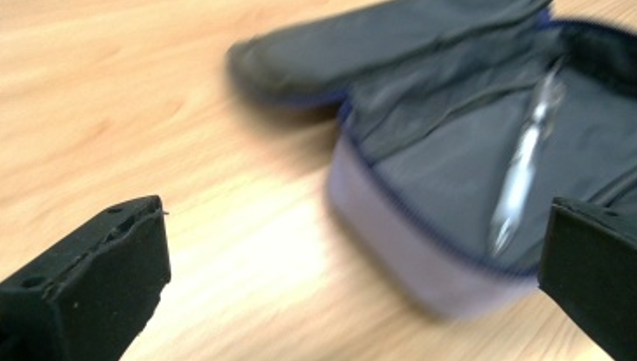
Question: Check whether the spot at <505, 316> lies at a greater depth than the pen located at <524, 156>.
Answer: no

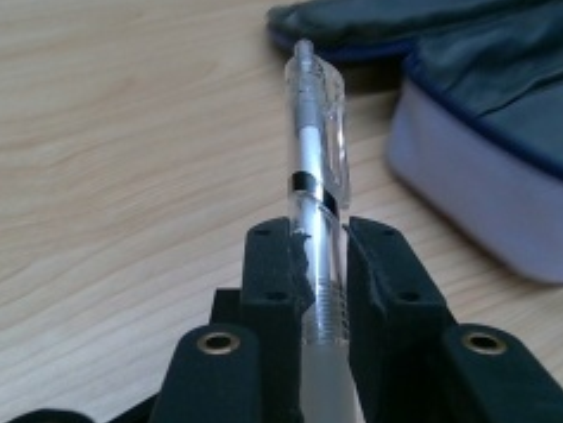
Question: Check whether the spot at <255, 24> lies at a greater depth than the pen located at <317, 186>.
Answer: yes

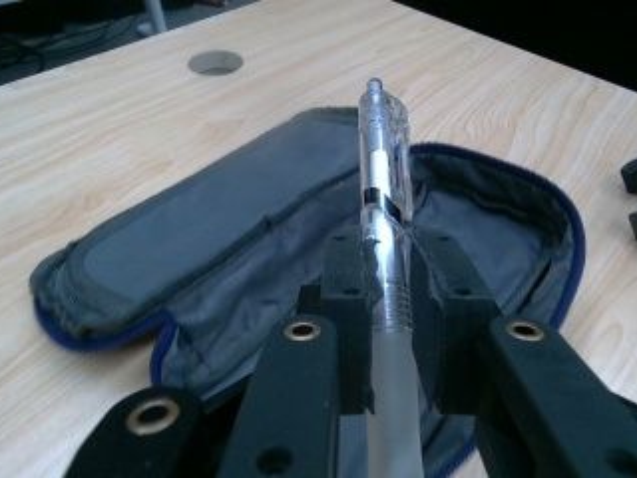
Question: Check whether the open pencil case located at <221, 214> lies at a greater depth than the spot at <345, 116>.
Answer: no

